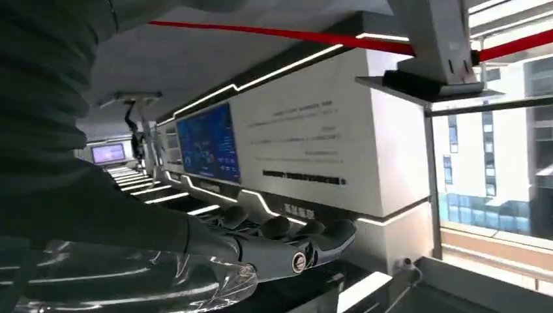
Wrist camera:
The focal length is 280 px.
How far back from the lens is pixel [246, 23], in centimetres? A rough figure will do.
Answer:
264 cm
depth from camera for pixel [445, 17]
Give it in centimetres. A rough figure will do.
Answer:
92 cm
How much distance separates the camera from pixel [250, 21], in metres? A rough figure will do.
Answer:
2.62 m
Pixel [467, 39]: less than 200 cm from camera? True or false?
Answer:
true
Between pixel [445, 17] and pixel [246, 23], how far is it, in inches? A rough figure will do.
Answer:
82 in
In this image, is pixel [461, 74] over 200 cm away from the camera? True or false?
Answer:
false
